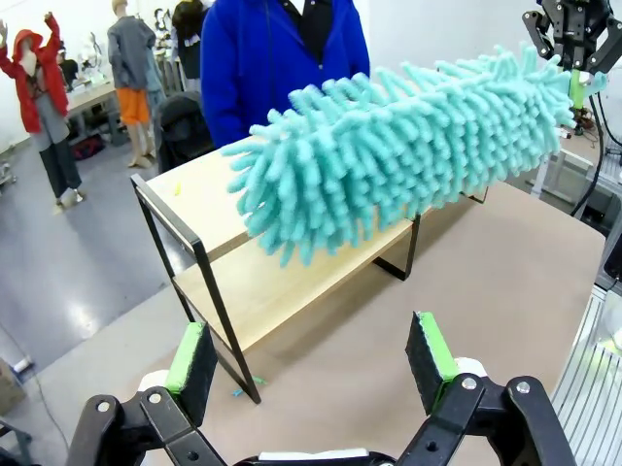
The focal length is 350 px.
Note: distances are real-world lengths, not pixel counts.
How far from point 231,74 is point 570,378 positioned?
109.8cm

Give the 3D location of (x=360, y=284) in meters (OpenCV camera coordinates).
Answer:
(0.105, 0.100, 0.745)

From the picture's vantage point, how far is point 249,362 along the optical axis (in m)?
0.610

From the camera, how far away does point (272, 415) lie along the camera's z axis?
0.533 m

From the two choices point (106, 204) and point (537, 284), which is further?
point (106, 204)

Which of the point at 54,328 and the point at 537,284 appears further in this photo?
the point at 54,328

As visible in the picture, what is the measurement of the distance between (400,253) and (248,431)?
51.6 centimetres

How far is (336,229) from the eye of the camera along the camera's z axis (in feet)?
0.686

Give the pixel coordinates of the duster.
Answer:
[398, 146]

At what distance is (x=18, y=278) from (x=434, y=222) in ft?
9.217

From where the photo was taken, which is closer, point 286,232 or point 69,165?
point 286,232

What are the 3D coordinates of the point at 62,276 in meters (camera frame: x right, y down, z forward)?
(-1.740, 0.267, 2.038)

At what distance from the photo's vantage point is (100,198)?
276.4cm

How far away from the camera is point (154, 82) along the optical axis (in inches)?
114.69

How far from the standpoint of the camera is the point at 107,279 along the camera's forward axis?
200.0 cm

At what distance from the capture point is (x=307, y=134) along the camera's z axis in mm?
201

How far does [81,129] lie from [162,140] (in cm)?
269.4

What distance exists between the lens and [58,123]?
221.7 centimetres
